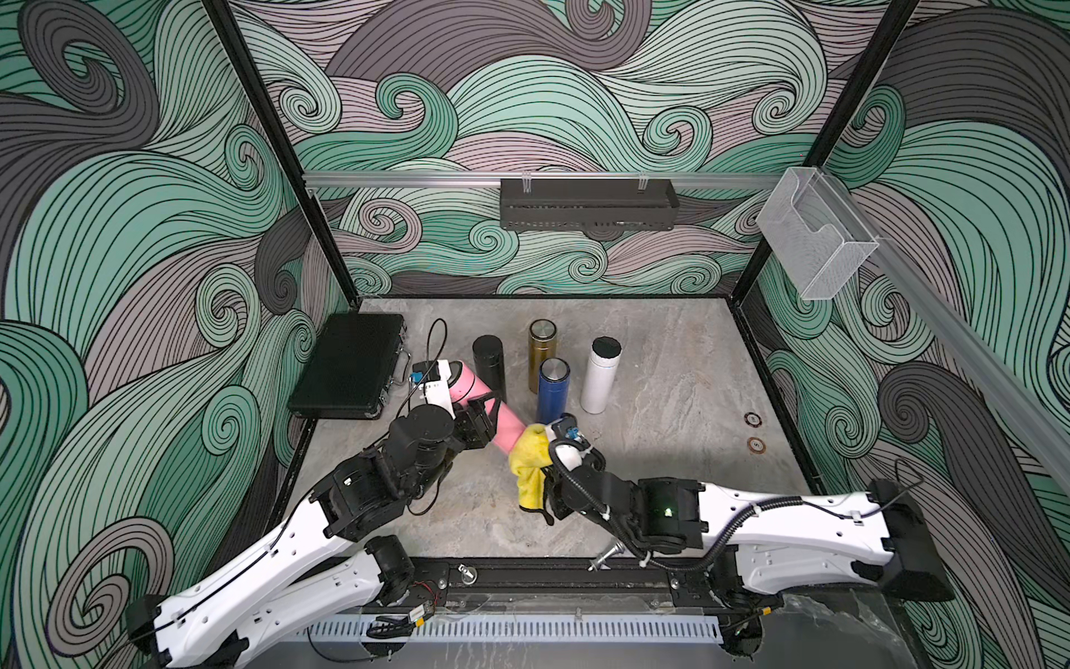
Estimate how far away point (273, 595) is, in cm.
44.5
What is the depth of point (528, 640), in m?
0.698
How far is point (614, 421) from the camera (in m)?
0.974
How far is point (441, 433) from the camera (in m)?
0.476
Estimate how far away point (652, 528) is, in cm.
49.5
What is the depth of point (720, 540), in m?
0.460
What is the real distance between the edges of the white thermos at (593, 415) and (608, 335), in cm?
23.3
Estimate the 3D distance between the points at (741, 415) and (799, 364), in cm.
20.5
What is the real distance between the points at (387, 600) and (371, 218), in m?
0.868
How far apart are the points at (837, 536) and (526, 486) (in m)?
0.429
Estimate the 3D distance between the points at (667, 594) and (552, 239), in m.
0.854
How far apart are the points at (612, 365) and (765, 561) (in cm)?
40.0
